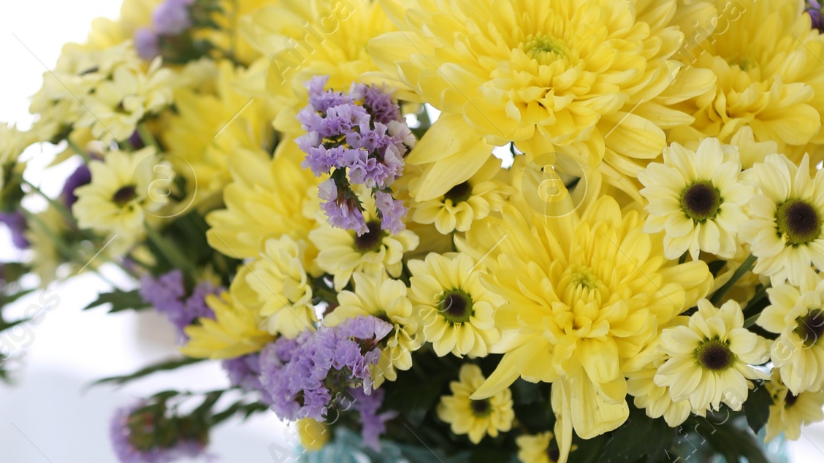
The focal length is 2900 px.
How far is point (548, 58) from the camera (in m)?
0.830
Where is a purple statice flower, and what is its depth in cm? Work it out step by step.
Position in the image: (318, 366)
Opposite edges: (264, 398), (391, 328)
Span in the image = sqrt((391 - 264)^2 + (398 - 328)^2) = 145 px
Actual span: about 4.3 cm
Depth = focal length * actual span / span in the image = 2900 * 4.3 / 145 = 86.0 cm
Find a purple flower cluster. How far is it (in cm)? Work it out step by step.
Position in the image: (356, 150)
Opposite edges: (324, 75), (366, 228)
Span in the image = sqrt((366 - 324)^2 + (228 - 75)^2) = 159 px
Actual span: about 4.6 cm
Depth = focal length * actual span / span in the image = 2900 * 4.6 / 159 = 83.9 cm
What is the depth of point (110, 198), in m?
0.926
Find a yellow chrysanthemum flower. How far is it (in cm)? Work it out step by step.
Position in the image: (540, 61)
Opposite edges: (378, 61), (679, 40)
Span in the image = sqrt((679 - 378)^2 + (61 - 40)^2) = 302 px
Actual span: about 8.7 cm
Depth = focal length * actual span / span in the image = 2900 * 8.7 / 302 = 83.5 cm
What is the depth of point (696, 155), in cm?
82.8
